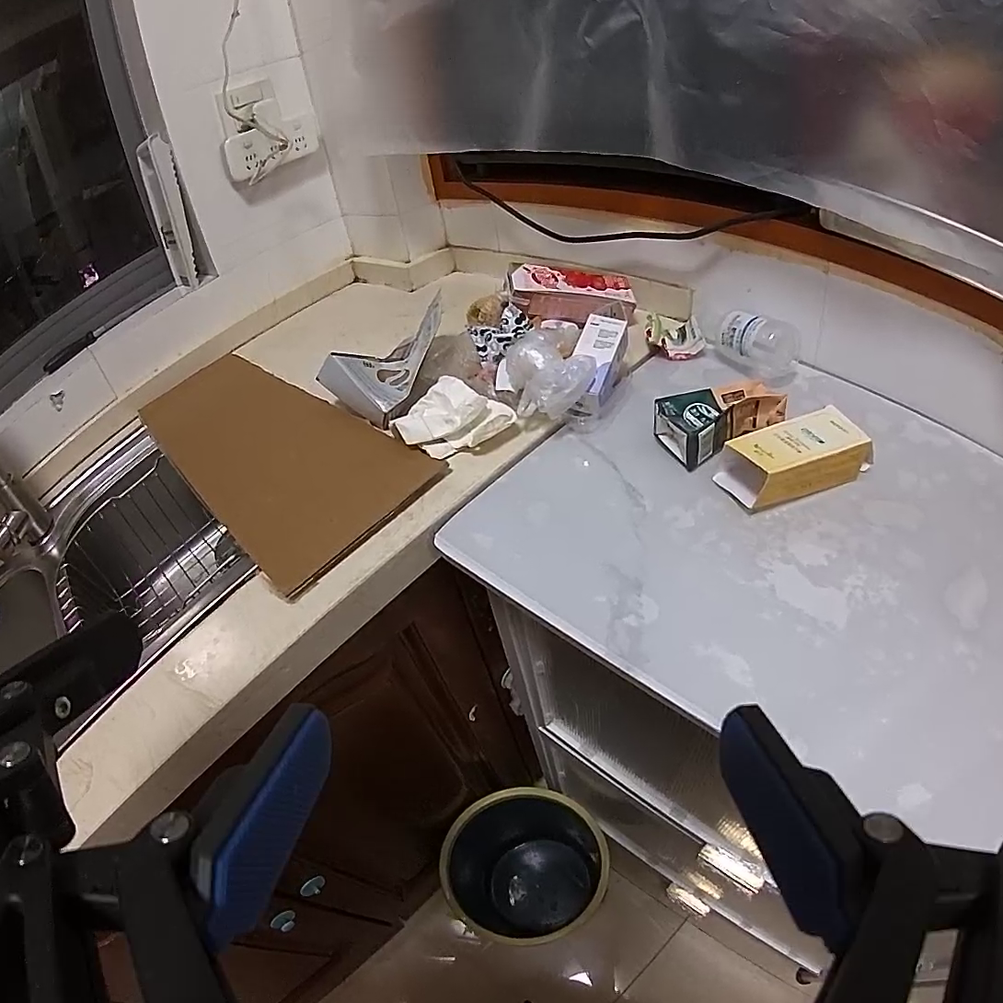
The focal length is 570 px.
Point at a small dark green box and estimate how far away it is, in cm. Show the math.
Position in the image: (688, 419)
Endpoints: (672, 395), (709, 458)
Apparent size = √((709 − 672)² + (458 − 395)²) = 73 px
Actual size ≈ 5.7 cm
Distance from the camera = focal length × actual size / apparent size = 570 × 5.7 / 73 = 44.5 cm
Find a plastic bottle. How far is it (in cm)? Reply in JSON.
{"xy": [765, 344], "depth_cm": 45.1}
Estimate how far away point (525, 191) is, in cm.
59.1
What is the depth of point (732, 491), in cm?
39.7
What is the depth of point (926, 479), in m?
0.386
